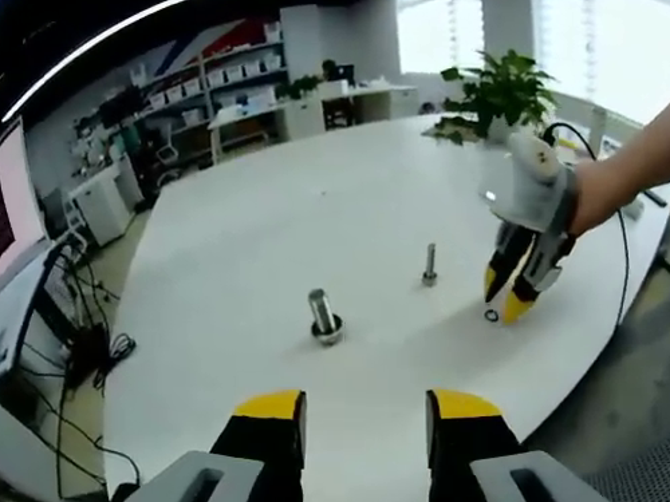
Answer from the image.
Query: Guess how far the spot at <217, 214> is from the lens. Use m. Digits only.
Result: 0.648
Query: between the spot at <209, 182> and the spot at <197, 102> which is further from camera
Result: spot at <197, 102>
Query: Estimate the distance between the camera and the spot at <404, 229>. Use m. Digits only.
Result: 0.469
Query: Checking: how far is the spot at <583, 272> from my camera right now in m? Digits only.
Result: 0.313
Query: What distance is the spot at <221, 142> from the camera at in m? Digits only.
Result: 4.183
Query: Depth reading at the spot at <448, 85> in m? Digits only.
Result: 2.881
